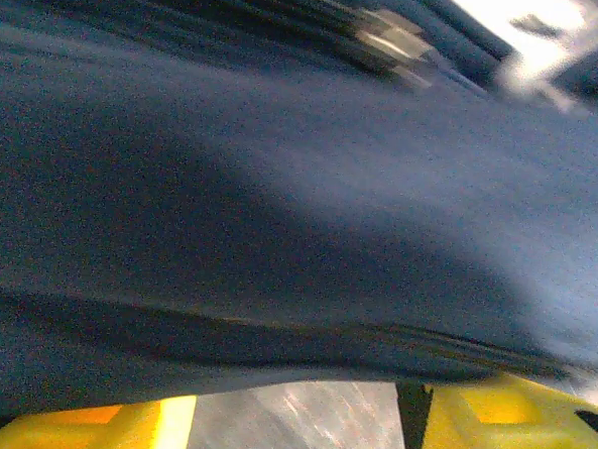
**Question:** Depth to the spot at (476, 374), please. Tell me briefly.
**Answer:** Measured from the camera, the spot at (476, 374) is 7.3 cm away.

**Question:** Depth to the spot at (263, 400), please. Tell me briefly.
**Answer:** Measured from the camera, the spot at (263, 400) is 18.7 cm away.

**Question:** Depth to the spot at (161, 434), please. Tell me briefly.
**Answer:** Measured from the camera, the spot at (161, 434) is 7.4 cm away.

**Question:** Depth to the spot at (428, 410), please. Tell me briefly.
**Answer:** Measured from the camera, the spot at (428, 410) is 7.2 cm away.

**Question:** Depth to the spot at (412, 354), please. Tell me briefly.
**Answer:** Measured from the camera, the spot at (412, 354) is 6.9 cm away.

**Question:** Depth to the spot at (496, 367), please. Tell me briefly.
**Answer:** Measured from the camera, the spot at (496, 367) is 6.7 cm away.

